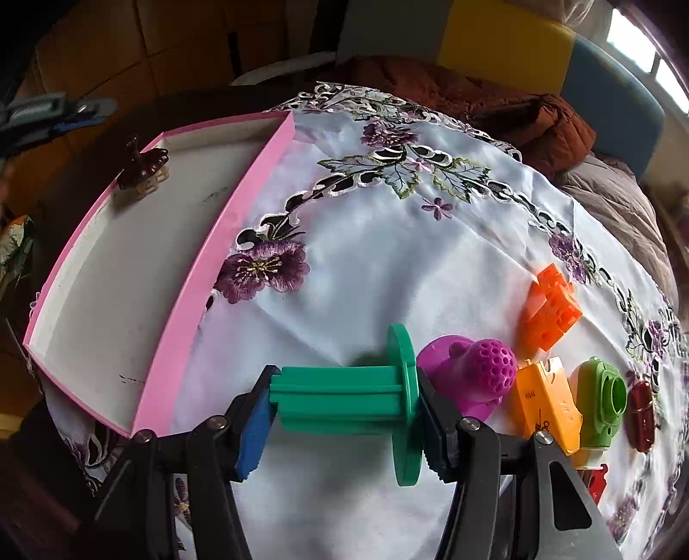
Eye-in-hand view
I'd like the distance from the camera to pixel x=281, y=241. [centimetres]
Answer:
16.8 cm
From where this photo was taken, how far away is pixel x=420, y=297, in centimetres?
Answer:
15.5 cm
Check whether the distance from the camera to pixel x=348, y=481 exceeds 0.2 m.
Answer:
nope
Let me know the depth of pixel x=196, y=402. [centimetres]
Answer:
11.8 cm
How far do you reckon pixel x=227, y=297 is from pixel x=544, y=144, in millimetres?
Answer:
575 mm
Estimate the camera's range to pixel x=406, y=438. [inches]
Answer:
3.4 in
